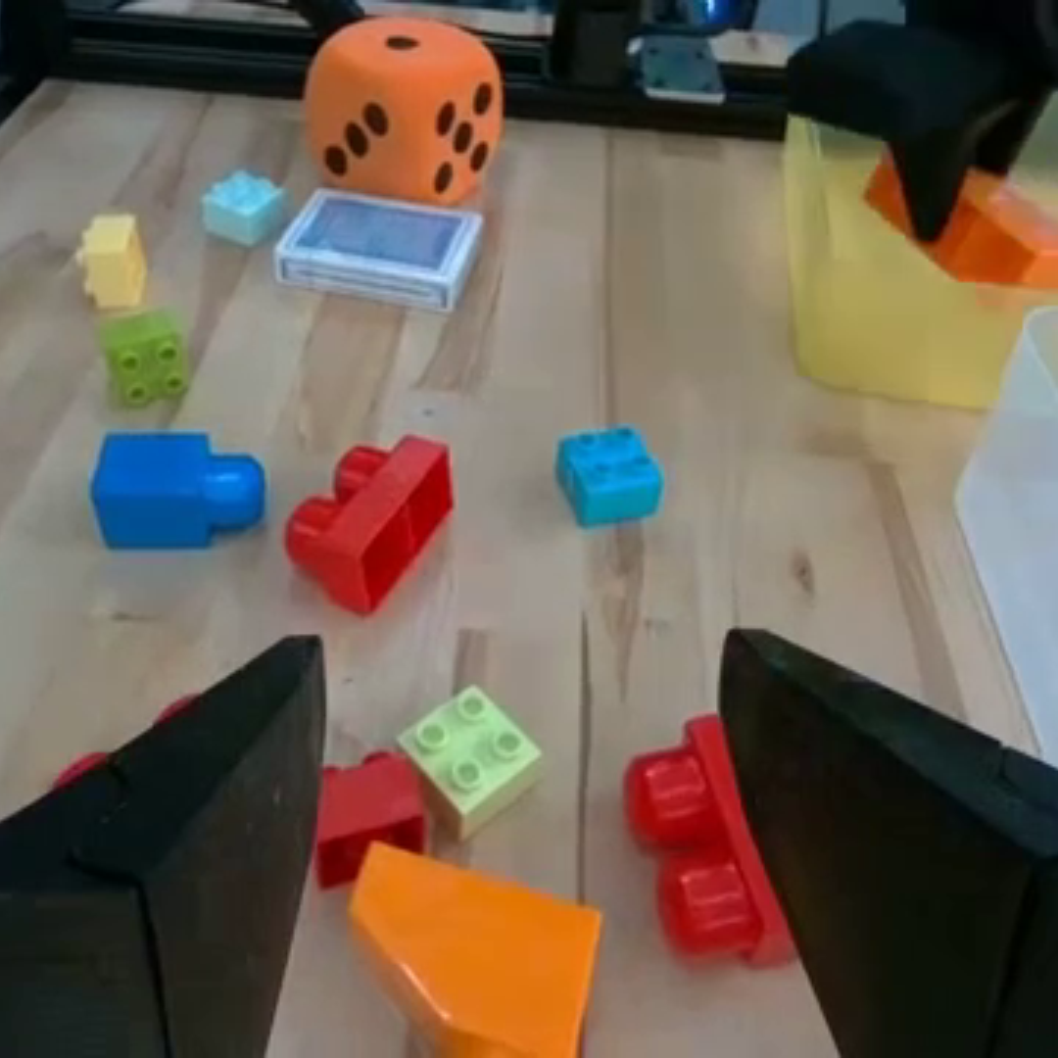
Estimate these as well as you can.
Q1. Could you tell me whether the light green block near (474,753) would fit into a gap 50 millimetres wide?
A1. yes

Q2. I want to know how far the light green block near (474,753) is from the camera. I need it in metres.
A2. 0.28

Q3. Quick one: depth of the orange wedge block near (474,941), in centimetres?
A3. 23

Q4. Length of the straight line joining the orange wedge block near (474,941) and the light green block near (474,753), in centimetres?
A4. 6

